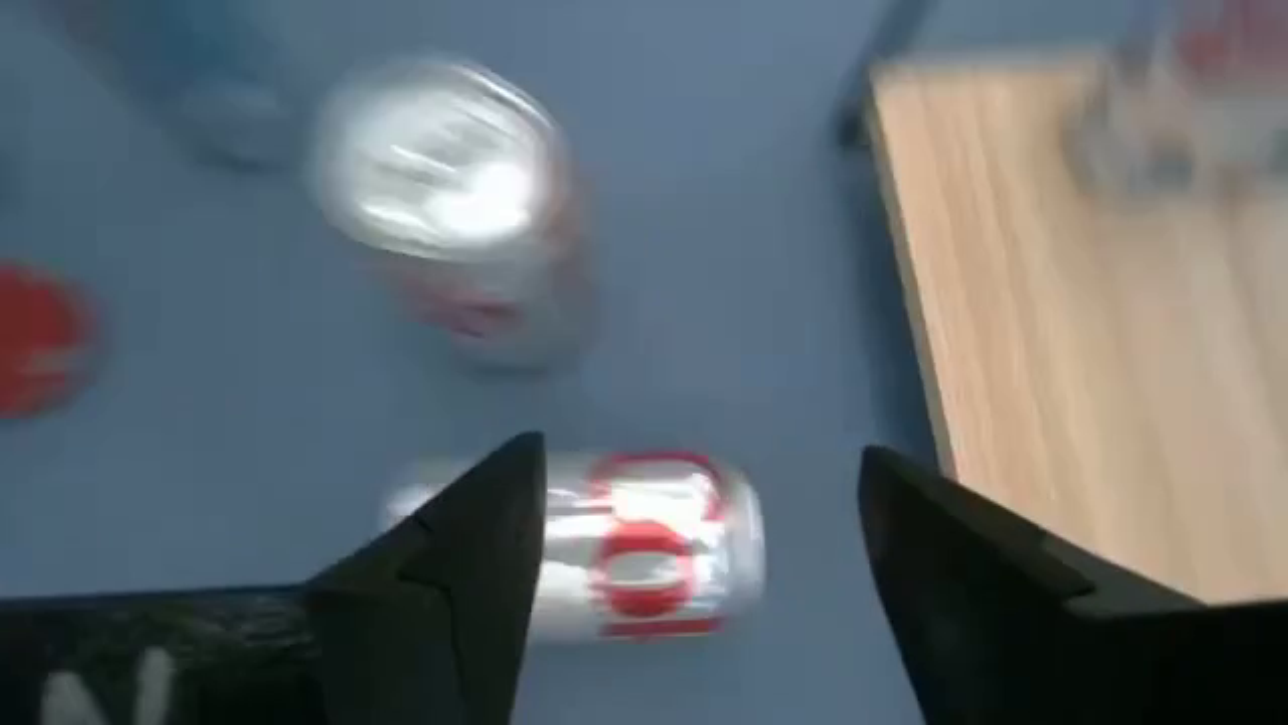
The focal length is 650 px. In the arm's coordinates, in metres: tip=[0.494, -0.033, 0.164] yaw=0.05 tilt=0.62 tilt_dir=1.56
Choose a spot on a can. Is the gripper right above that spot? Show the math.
Can: pixel (626, 544)
Spot straight below the gripper: (674, 506)
Offset right in the picture ~ -0.016 m
Offset up in the picture ~ -0.011 m
Picture right, in the arm's axes = (cos(yaw), sin(yaw)) = (cos(0.05), sin(0.05)) = (0.999, 0.050)
Picture up, in the arm's axes = (-sin(yaw), cos(yaw)) = (-0.050, 0.999)
Move = offset right * picture right + offset up * picture up = -0.016 * (0.999, 0.050) + (-0.011) * (-0.050, 0.999) = (-0.015, -0.012) m
New position = tip + move = (0.494, -0.033) + (-0.015, -0.012) = (0.479, -0.045) m
Length of the move = sqrt((-0.015)**2 + (-0.012)**2) = 0.019 m
Lined up (within 0.02 m)? 0.019 < 0.02, so yes
